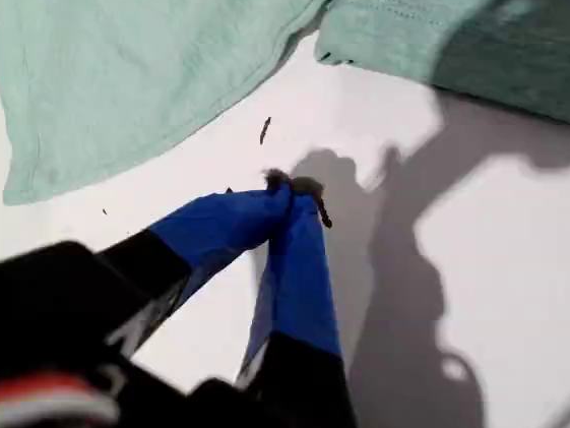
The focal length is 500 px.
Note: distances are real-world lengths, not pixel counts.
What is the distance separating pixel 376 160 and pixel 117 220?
0.137 meters

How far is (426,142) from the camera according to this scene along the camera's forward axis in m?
0.179

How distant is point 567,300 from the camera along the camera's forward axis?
6.48 inches

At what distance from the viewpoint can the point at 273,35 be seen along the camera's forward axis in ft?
0.644

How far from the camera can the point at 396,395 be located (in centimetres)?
19.4

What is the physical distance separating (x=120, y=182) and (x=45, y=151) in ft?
0.182

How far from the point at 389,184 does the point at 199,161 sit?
0.088m

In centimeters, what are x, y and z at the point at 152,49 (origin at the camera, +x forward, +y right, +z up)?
(22.5, -5.9, 7.4)

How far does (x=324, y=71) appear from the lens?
19.4 cm

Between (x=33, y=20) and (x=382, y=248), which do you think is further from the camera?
(x=33, y=20)

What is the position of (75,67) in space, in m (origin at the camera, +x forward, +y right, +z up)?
(0.250, -0.104, 0.073)

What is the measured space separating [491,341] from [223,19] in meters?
0.161

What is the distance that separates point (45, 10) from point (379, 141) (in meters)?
0.191

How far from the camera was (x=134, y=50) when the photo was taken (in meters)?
0.231

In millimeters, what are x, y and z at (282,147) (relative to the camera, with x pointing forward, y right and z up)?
(205, -1, 27)

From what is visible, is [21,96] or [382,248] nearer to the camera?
[382,248]

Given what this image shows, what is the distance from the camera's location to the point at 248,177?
0.702ft

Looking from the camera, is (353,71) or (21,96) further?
(21,96)

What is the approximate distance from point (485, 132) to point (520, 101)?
1.4cm

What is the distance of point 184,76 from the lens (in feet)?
0.718

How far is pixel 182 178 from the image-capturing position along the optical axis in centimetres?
23.0
